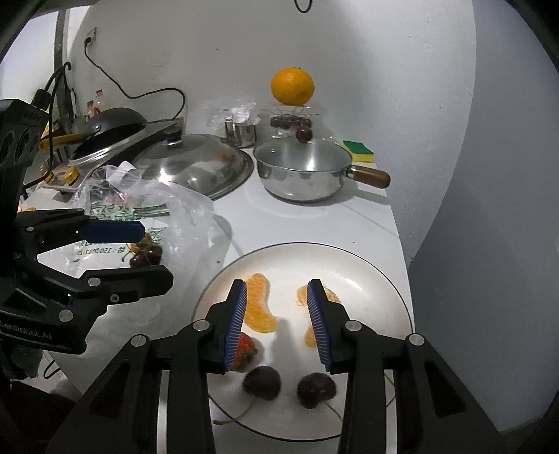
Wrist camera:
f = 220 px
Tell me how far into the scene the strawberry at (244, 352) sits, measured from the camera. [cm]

13.4

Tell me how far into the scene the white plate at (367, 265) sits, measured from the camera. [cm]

20.0

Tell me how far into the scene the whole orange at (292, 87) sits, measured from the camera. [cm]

36.7

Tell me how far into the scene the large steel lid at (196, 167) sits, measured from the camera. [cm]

35.8

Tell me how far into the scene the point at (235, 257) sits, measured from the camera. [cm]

25.2

